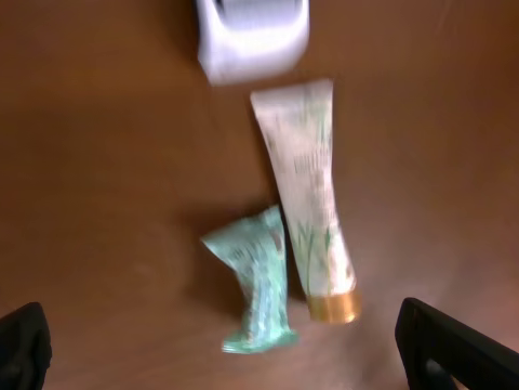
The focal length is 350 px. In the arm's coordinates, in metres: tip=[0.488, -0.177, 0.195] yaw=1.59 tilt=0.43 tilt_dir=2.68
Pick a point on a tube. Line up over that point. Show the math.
Tube: at (292, 108)
Spot straight below the gripper: (173, 216)
Offset right in the image ≈ 0.100 m
Offset up in the image ≈ 0.092 m
Image right, in the arm's axes = (cos(yaw), sin(yaw)) = (cos(1.59), sin(1.59)) = (-0.019, 1.000)
Image up, in the arm's axes = (-sin(yaw), cos(yaw)) = (-1.000, -0.019)
Move = offset right * image right + offset up * image up = 0.100 * (-0.019, 1.000) + 0.092 * (-1.000, -0.019) = (-0.094, 0.098) m
Target = tip + move = (0.488, -0.177) + (-0.094, 0.098) = (0.394, -0.079) m
Distance to move = sqrt((-0.094)^2 + 0.098^2) = 0.136 m
Lined up before moving (within 0.02 m)? 0.136 >= 0.02, so no
